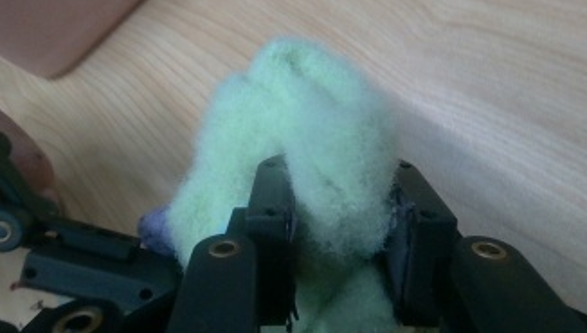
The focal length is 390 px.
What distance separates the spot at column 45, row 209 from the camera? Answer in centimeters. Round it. about 10 centimeters
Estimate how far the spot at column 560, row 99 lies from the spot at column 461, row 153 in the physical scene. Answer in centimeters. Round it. about 4 centimeters
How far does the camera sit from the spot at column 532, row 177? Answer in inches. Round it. about 5 inches
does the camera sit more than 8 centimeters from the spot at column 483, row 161 yes
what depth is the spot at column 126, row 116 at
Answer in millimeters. about 213 millimeters
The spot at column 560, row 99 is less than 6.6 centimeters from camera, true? no
